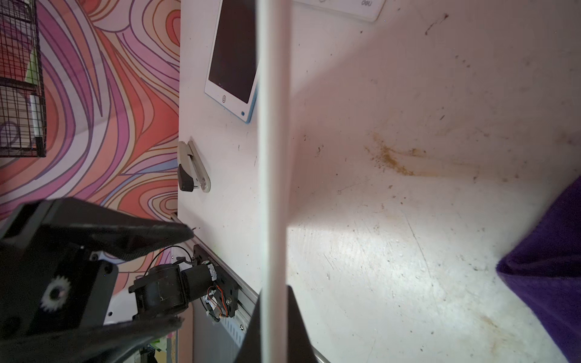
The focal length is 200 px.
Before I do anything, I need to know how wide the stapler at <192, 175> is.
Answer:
around 5.7cm
